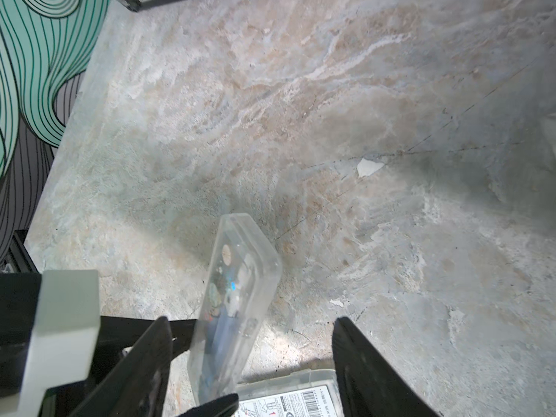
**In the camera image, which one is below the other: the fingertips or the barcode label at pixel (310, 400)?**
the barcode label at pixel (310, 400)

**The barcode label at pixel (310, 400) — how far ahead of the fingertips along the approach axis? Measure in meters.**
approximately 0.05 m

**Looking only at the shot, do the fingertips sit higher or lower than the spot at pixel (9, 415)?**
higher

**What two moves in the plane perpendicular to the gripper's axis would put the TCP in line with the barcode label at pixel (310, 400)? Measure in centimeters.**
5 cm right / 15 cm down

